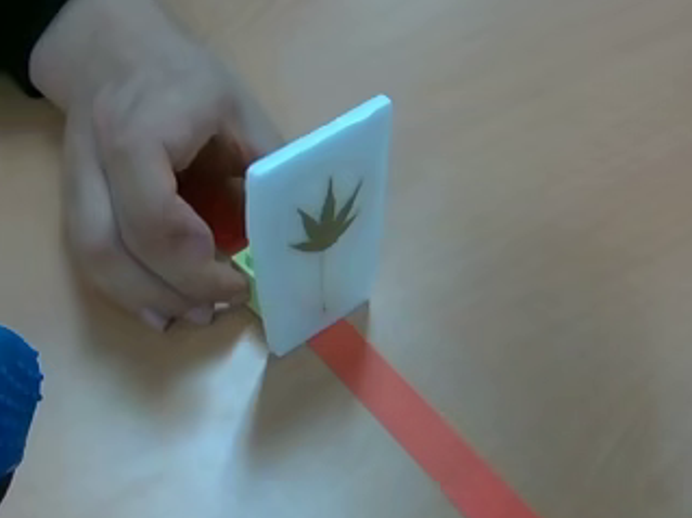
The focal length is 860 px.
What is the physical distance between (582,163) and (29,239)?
0.805 ft

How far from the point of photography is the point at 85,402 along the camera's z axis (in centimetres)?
29.1

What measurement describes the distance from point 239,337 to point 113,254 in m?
0.06

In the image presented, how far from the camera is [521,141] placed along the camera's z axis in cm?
40.6

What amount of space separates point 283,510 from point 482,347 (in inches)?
3.97

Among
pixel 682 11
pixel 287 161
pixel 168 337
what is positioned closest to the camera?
pixel 287 161

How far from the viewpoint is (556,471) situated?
0.29 m

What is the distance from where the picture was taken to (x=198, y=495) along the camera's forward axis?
273mm

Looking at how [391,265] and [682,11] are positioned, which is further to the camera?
[682,11]

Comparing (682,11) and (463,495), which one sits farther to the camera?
(682,11)

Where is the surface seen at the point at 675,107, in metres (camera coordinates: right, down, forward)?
(0.163, -0.075, 0.435)

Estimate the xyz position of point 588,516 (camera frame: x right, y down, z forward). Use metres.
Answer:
(0.081, 0.087, 0.283)

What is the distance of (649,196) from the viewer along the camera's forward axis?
0.39 m

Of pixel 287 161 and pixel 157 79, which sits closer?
pixel 287 161

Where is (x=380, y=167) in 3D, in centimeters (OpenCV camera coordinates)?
(1.1, -3.0, 28.8)

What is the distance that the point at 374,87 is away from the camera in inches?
16.59

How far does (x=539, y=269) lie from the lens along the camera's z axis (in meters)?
0.35

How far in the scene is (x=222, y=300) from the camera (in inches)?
12.45

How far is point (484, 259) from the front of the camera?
1.163ft

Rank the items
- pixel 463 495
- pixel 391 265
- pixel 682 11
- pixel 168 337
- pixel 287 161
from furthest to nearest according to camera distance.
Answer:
pixel 682 11, pixel 391 265, pixel 168 337, pixel 463 495, pixel 287 161

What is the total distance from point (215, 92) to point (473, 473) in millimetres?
172

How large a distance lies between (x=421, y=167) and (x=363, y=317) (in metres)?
0.09

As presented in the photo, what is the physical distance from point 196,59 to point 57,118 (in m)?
0.09
